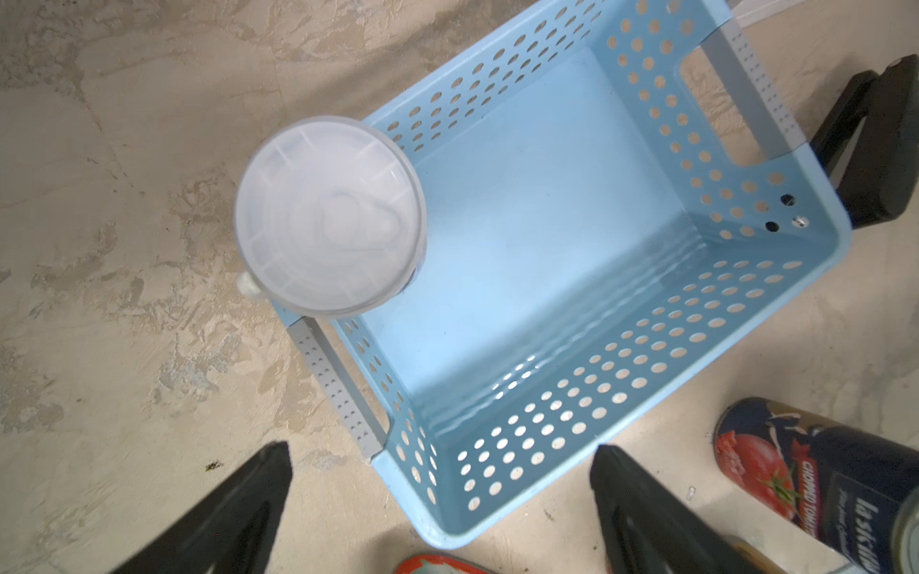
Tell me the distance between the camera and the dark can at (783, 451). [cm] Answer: 23.2 cm or so.
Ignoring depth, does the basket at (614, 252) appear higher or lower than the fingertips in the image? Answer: In the image, the basket at (614, 252) appears higher than the fingertips.
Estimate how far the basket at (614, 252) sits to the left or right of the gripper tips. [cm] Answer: About 13.8 cm right, I think.
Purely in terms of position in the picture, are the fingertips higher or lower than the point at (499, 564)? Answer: In the picture, the fingertips appear higher than the point at (499, 564).
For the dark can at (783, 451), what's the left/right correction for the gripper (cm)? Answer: About 24.5 cm right, I think.
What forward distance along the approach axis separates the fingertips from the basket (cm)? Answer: Around 18.1 cm to go.
